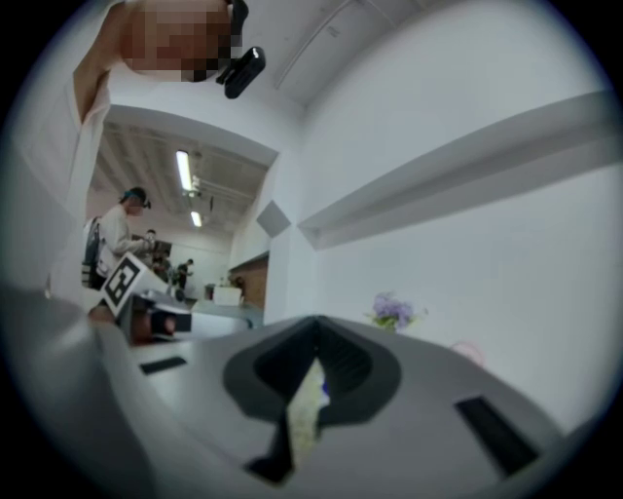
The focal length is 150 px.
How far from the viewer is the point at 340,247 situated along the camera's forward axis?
801 mm

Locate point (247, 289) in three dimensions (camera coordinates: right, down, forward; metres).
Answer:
(-1.190, 0.794, 2.455)

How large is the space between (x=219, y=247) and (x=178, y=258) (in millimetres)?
1649

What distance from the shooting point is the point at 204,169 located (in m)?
2.406

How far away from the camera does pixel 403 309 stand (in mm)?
340

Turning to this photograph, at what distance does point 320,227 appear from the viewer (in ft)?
3.188

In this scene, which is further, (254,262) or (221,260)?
(221,260)

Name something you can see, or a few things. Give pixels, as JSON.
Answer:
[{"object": "pack", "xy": [304, 414]}]

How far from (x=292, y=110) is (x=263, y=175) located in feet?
5.329

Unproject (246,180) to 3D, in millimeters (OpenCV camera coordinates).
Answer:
(-1444, -1405, 2852)

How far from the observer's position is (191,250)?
463.3 cm

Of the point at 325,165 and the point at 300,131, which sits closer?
the point at 325,165

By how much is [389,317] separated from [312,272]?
2.037 ft

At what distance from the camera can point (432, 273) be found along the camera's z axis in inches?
15.97

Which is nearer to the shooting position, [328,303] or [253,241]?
[328,303]

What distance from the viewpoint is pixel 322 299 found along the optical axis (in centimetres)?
83.0

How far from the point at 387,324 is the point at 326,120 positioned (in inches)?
51.29

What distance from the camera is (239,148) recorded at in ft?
3.337
